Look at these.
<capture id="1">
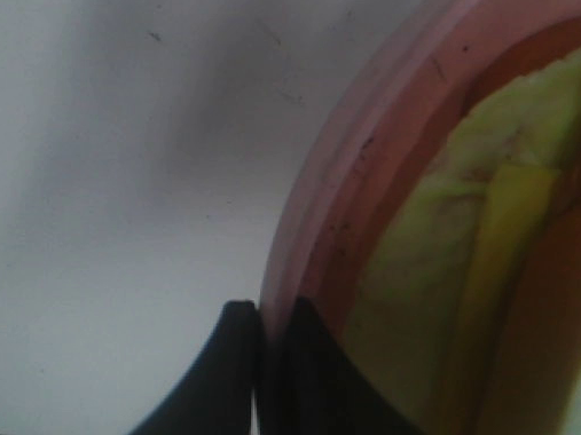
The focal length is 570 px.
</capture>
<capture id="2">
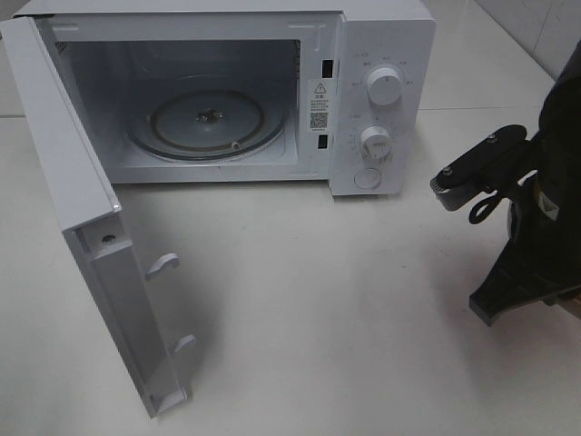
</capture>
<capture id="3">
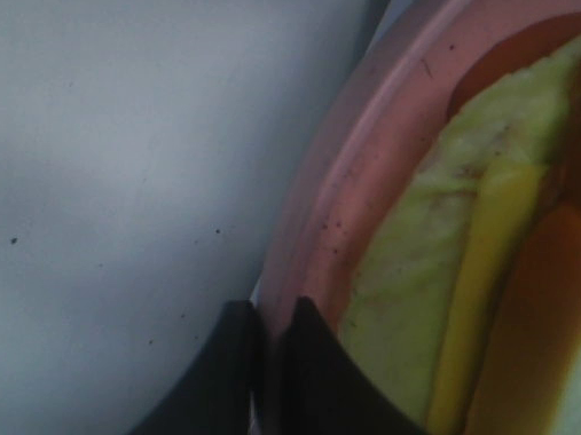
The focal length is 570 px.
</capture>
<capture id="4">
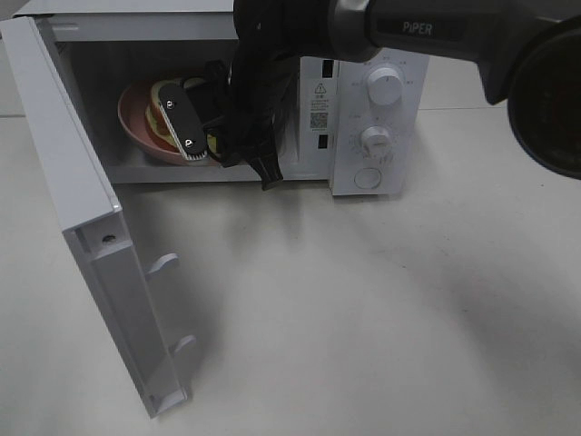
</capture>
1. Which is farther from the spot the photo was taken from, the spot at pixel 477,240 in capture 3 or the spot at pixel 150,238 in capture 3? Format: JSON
{"result": "spot at pixel 150,238 in capture 3"}
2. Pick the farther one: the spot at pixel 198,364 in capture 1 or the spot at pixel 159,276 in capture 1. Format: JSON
{"result": "spot at pixel 159,276 in capture 1"}
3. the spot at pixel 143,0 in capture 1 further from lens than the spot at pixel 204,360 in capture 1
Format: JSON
{"result": true}
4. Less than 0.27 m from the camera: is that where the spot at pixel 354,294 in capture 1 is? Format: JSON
{"result": true}
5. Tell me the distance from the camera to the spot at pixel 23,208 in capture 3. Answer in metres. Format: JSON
{"result_m": 0.173}
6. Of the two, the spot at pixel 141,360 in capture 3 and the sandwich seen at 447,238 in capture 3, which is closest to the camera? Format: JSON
{"result": "sandwich seen at 447,238 in capture 3"}
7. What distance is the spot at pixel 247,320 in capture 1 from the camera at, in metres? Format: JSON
{"result_m": 0.106}
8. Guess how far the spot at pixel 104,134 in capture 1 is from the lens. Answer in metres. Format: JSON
{"result_m": 0.196}
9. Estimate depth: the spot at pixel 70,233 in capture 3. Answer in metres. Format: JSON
{"result_m": 0.182}
